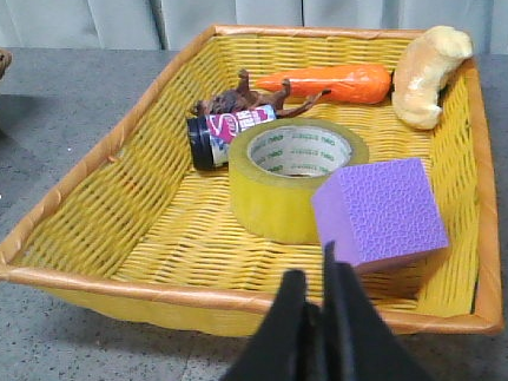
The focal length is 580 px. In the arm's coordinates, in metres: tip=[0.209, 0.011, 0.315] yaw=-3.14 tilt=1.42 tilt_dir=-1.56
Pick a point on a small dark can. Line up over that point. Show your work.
Small dark can: pixel (224, 133)
Where the gripper would land: below the picture
Offset right in the picture ≈ -0.086 m
Offset up in the picture ≈ 0.358 m
Picture right, in the arm's axes = (cos(yaw), sin(yaw)) = (cos(-3.14), sin(-3.14)) = (-1.000, -0.002)
Picture up, in the arm's axes = (-sin(yaw), cos(yaw)) = (0.002, -1.000)
Move = offset right × picture right + offset up × picture up = -0.086 × (-1.000, -0.002) + 0.358 × (0.002, -1.000) = (0.087, -0.358) m
Target = tip + move = (0.209, 0.011) + (0.087, -0.358) = (0.296, -0.347) m
Length of the move = √(0.087² + (-0.358)²) = 0.368 m
Already lined up (within 0.02 m)? 0.368 ≥ 0.02, so no
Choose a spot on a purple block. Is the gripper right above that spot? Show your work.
Purple block: pixel (382, 215)
Where the gripper would land: below the picture
Offset right in the picture ≈ 0.034 m
Offset up in the picture ≈ 0.205 m
Picture right, in the arm's axes = (cos(yaw), sin(yaw)) = (cos(-3.14), sin(-3.14)) = (-1.000, -0.002)
Picture up, in the arm's axes = (-sin(yaw), cos(yaw)) = (0.002, -1.000)
Move = offset right × picture right + offset up × picture up = 0.034 × (-1.000, -0.002) + 0.205 × (0.002, -1.000) = (-0.034, -0.205) m
Target = tip + move = (0.209, 0.011) + (-0.034, -0.205) = (0.175, -0.194) m
Length of the move = √((-0.034)² + (-0.205)²) = 0.208 m
Lined up (within 0.02 m)? 0.208 ≥ 0.02, so no
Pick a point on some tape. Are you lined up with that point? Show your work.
Tape: pixel (283, 177)
Where the gripper would land: below the picture
Offset right in the picture ≈ -0.031 m
Offset up in the picture ≈ 0.271 m
Picture right, in the arm's axes = (cos(yaw), sin(yaw)) = (cos(-3.14), sin(-3.14)) = (-1.000, -0.002)
Picture up, in the arm's axes = (-sin(yaw), cos(yaw)) = (0.002, -1.000)
Move = offset right × picture right + offset up × picture up = -0.031 × (-1.000, -0.002) + 0.271 × (0.002, -1.000) = (0.032, -0.271) m
Target = tip + move = (0.209, 0.011) + (0.032, -0.271) = (0.241, -0.260) m
Length of the move = √(0.032² + (-0.271)²) = 0.273 m
Lined up (within 0.02 m)? 0.273 ≥ 0.02, so no
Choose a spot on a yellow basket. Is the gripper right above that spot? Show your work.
Yellow basket: pixel (90, 205)
Where the gripper would land: below the picture
Offset right in the picture ≈ -0.168 m
Offset up in the picture ≈ 0.255 m
Picture right, in the arm's axes = (cos(yaw), sin(yaw)) = (cos(-3.14), sin(-3.14)) = (-1.000, -0.002)
Picture up, in the arm's axes = (-sin(yaw), cos(yaw)) = (0.002, -1.000)
Move = offset right × picture right + offset up × picture up = -0.168 × (-1.000, -0.002) + 0.255 × (0.002, -1.000) = (0.169, -0.255) m
Target = tip + move = (0.209, 0.011) + (0.169, -0.255) = (0.378, -0.244) m
Length of the move = √(0.169² + (-0.255)²) = 0.306 m
Lined up (within 0.02 m)? 0.306 ≥ 0.02, so no
